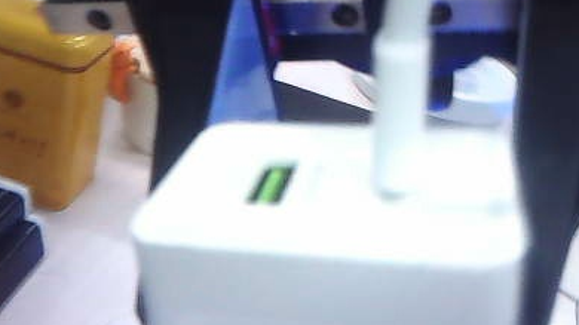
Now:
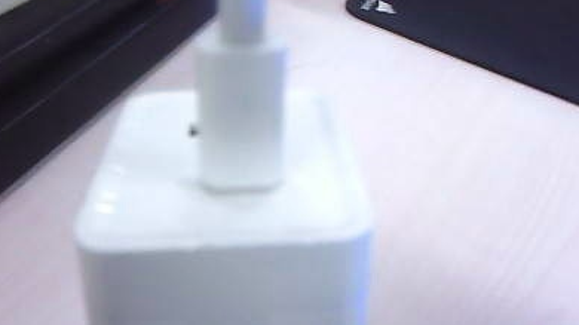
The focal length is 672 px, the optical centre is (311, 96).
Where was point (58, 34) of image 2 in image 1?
out of view
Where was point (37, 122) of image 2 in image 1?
out of view
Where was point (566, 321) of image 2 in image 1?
out of view
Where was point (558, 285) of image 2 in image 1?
out of view
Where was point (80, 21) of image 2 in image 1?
out of view
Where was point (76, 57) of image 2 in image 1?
out of view
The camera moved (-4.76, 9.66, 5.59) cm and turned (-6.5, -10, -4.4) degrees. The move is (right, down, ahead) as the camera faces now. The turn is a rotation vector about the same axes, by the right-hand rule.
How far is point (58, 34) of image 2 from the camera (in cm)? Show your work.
Match in image 1: out of view, so can't triangulate
Estimated depth ≈ 28.5 cm
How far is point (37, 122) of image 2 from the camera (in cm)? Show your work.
Match in image 1: out of view, so can't triangulate
Estimated depth ≈ 27.0 cm
